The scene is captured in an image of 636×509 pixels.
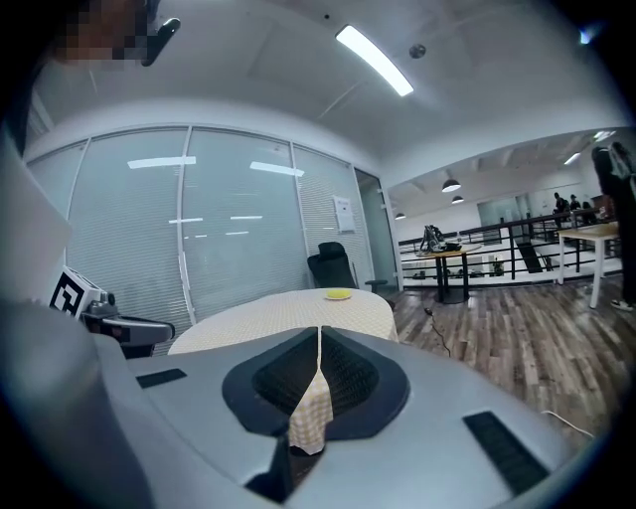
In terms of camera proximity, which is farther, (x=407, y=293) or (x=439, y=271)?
(x=407, y=293)

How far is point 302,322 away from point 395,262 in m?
2.665

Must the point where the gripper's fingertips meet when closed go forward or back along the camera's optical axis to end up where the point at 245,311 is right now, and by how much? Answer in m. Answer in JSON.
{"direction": "forward", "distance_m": 0.709}

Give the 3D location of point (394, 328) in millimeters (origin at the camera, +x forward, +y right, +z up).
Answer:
(436, 241, -244)

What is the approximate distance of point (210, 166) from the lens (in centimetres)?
100.6

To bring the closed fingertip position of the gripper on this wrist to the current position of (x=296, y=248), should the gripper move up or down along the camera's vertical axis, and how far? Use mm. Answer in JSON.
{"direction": "up", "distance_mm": 113}

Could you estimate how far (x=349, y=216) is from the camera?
198.0cm

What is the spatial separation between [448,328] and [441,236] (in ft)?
4.143

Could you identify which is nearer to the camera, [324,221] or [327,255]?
[327,255]

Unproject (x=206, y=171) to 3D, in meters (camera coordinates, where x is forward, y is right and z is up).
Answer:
(0.987, -0.952, 0.691)

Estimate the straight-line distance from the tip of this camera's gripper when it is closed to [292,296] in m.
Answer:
0.966

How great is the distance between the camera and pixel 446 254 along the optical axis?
5.167 feet

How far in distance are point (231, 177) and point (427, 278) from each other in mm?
3587

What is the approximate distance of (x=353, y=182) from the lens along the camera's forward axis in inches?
84.83

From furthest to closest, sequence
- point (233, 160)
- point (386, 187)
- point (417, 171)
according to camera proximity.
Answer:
point (386, 187), point (417, 171), point (233, 160)

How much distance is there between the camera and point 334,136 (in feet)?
6.642

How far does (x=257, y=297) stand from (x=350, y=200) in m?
1.711

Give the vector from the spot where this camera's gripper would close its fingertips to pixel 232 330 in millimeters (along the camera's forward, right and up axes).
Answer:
(451, -375, -278)

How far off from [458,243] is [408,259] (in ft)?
4.695

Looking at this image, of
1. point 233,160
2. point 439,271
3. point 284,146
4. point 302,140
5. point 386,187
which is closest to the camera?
point 233,160

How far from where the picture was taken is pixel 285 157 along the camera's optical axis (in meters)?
1.482

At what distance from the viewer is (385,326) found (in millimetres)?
428

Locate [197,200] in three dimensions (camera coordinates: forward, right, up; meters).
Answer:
(0.943, -0.956, 0.419)

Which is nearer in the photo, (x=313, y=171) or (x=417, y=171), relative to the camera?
(x=313, y=171)

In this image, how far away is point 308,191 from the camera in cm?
161.8

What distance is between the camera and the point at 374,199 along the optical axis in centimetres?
278.1

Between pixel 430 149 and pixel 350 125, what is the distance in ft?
4.925
